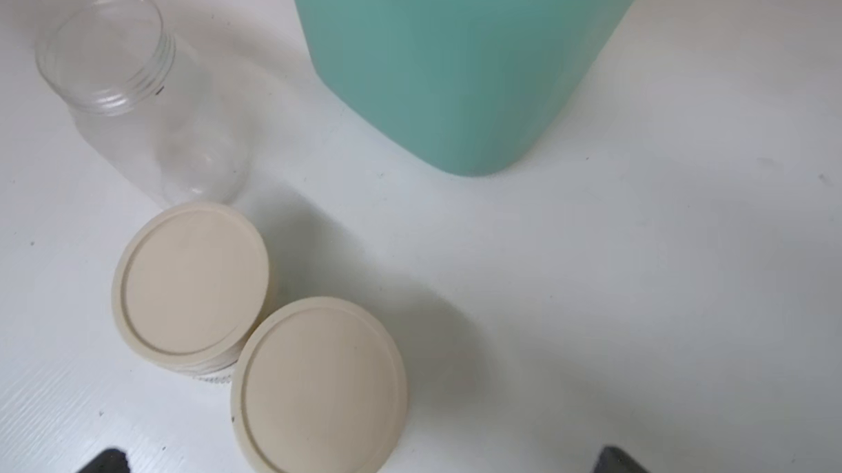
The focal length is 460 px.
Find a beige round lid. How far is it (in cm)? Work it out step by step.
Pixel: (317, 377)
Edges: (233, 397), (407, 397)
Apparent size = 407 - 233 = 174 px
Real size ~ 8.0 cm
Depth = focal length * real size / apparent size = 460 * 8.0 / 174 = 21.1 cm
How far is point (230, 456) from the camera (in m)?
0.268
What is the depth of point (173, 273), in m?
0.238
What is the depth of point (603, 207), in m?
0.313
